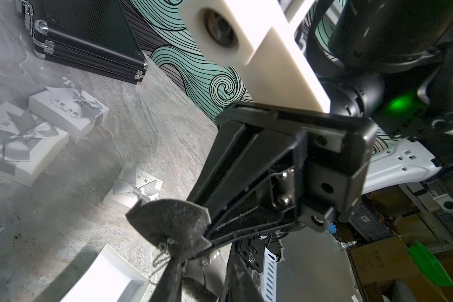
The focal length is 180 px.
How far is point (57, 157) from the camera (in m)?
0.263
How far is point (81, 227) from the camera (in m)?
0.235
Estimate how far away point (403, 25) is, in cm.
10.6
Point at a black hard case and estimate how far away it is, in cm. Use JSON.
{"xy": [95, 45], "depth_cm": 35.7}
